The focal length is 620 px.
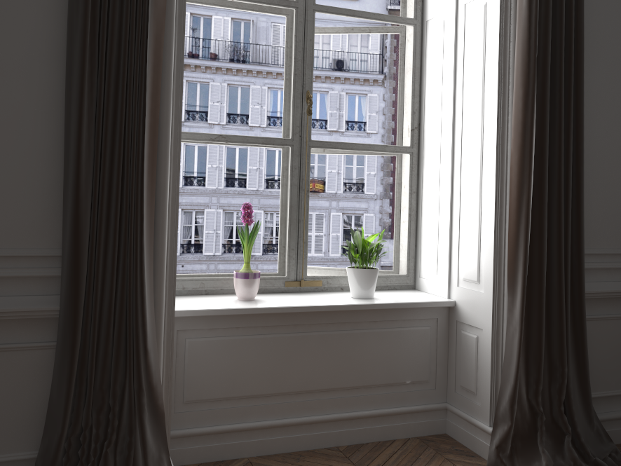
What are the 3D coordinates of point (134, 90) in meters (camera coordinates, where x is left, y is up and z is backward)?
(0.64, 0.52, -2.22)

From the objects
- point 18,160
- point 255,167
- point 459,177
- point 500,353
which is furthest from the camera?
point 255,167

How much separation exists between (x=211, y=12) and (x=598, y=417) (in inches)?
187

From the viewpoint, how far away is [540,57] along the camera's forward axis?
2817 millimetres

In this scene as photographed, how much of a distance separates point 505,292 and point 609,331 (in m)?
0.71

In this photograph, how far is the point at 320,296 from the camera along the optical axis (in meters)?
3.21

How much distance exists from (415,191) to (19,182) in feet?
6.93

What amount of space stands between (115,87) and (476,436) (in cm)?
229

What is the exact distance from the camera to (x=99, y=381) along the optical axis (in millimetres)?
2230

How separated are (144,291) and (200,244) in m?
3.76

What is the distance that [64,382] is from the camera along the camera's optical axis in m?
2.18

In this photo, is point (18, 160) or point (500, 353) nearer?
point (18, 160)

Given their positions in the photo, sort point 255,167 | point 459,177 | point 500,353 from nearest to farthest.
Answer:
point 500,353 → point 459,177 → point 255,167

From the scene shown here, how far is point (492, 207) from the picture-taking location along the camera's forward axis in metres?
2.95

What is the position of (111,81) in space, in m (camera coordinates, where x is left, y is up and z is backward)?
(0.72, 0.55, -2.20)

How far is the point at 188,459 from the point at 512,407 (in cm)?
145

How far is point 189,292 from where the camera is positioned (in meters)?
3.12

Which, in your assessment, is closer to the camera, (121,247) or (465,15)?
(121,247)

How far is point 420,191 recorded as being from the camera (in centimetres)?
352

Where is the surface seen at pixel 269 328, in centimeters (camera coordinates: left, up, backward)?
(19, -44, -294)

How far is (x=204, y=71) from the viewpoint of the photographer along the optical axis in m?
5.92

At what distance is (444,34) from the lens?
3.29 m
